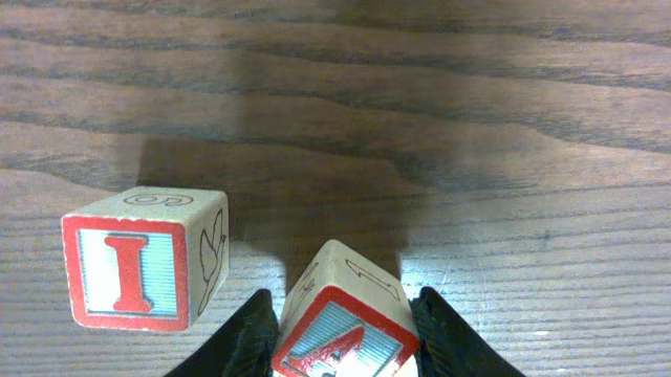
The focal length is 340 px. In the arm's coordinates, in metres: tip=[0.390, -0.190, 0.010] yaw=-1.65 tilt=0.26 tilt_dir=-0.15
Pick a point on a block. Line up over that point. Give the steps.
Block: pixel (145, 239)
Going straight down, the gripper lands at: (334, 309)
Offset right in the picture ≈ -0.045 m
Offset up in the picture ≈ 0.024 m
Picture right, in the arm's axes = (cos(yaw), sin(yaw)) = (cos(-1.65), sin(-1.65)) = (-0.079, -0.997)
Picture up, in the arm's axes = (-sin(yaw), cos(yaw)) = (0.997, -0.079)
Move = offset right * picture right + offset up * picture up = -0.045 * (-0.079, -0.997) + 0.024 * (0.997, -0.079) = (0.027, 0.043) m
Target = tip + move = (0.390, -0.190) + (0.027, 0.043) = (0.417, -0.147) m
Distance to move = sqrt(0.027^2 + 0.043^2) = 0.051 m
Already lined up (within 0.02 m)? 0.051 >= 0.02, so no
